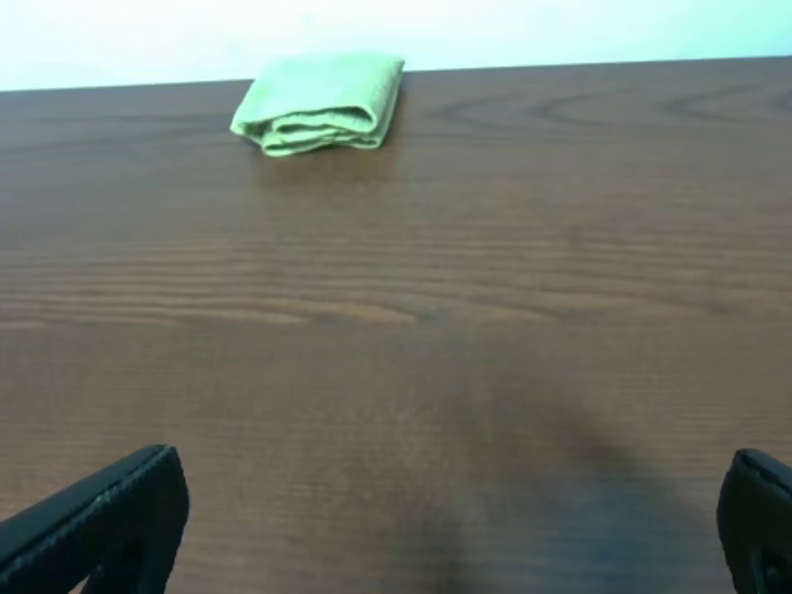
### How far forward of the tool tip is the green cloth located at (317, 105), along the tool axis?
around 39.1 cm

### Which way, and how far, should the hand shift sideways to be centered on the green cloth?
left 10.0 cm

